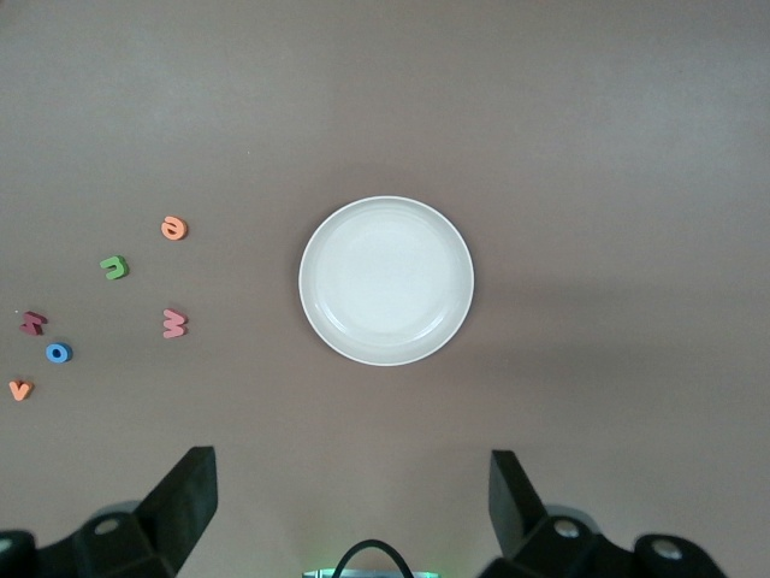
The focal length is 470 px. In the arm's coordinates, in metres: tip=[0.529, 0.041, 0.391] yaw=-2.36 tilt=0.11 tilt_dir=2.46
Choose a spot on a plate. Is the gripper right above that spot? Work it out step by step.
Plate: at (386, 270)
Going straight down, the gripper lands at: (371, 268)
Error right in the image ≈ 0.018 m
Error up in the image ≈ -0.002 m
Image right, in the arm's axes = (cos(yaw), sin(yaw)) = (cos(-2.36), sin(-2.36)) = (-0.710, -0.704)
Image up, in the arm's axes = (-sin(yaw), cos(yaw)) = (0.704, -0.710)
Move = error right × image right + error up × image up = 0.018 × (-0.710, -0.704) + (-0.002) × (0.704, -0.710) = (-0.014, -0.011) m
Target = tip + move = (0.529, 0.041) + (-0.014, -0.011) = (0.515, 0.030) m
Distance to move = √((-0.014)² + (-0.011)²) = 0.018 m
Lined up (within 0.02 m)? 0.018 < 0.02, so yes
